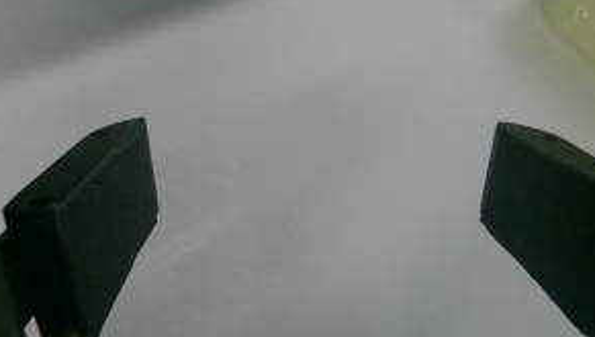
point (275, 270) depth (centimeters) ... 17
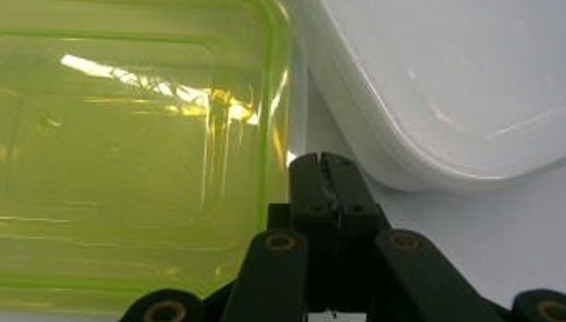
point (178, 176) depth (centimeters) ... 16
